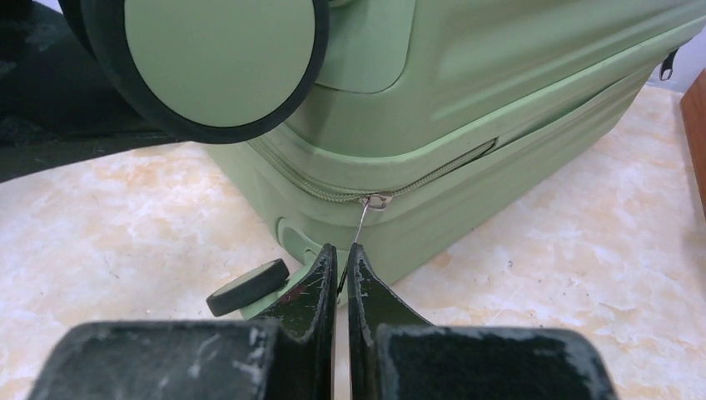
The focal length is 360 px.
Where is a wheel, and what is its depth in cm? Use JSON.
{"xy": [211, 62], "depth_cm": 8.4}
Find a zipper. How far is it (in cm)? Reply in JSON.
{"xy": [331, 193], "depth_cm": 16.2}
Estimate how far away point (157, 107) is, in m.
0.082
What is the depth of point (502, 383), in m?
0.030
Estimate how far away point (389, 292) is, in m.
0.095
